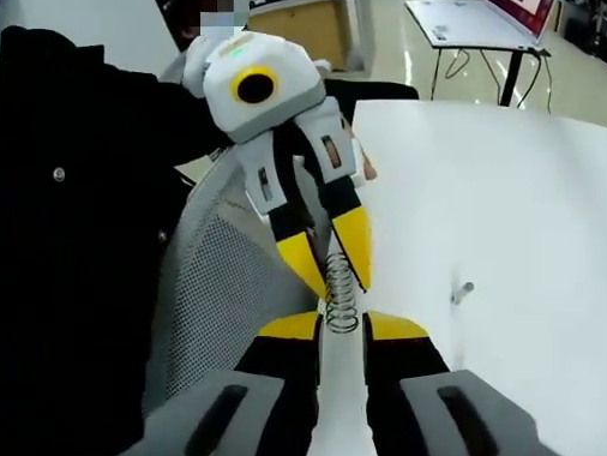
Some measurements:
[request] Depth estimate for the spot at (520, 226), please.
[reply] I'd say 27.3 centimeters.
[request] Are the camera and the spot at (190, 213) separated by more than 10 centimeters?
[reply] yes
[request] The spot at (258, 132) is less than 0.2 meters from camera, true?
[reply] yes
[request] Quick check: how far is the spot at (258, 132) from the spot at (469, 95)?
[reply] ~203.4 centimeters
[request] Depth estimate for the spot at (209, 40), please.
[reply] Around 13.4 centimeters.
